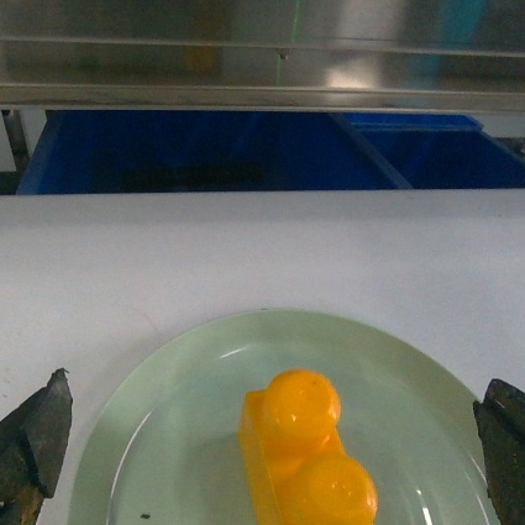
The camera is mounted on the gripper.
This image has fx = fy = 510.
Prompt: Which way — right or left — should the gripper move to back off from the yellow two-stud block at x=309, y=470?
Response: left

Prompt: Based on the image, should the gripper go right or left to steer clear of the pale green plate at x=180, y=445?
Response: right

